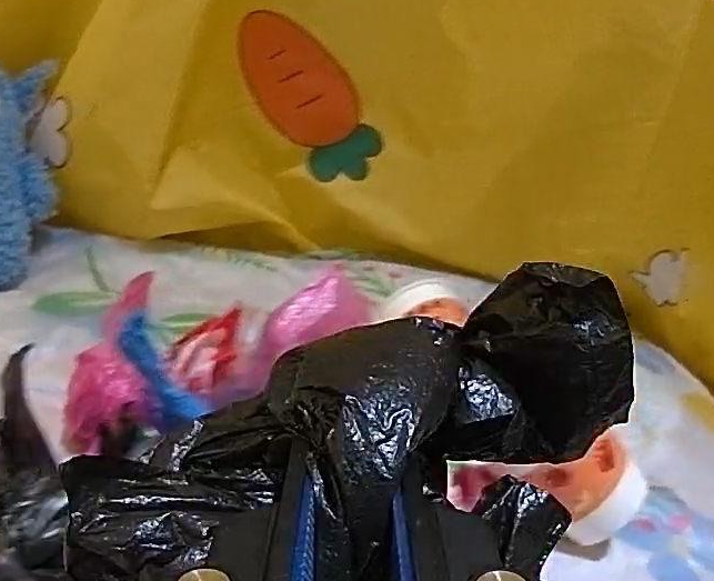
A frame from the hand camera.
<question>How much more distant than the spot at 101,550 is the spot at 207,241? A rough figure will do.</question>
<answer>440mm</answer>
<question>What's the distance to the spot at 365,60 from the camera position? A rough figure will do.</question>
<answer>541mm</answer>
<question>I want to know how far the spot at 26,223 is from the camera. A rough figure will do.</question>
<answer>436mm</answer>
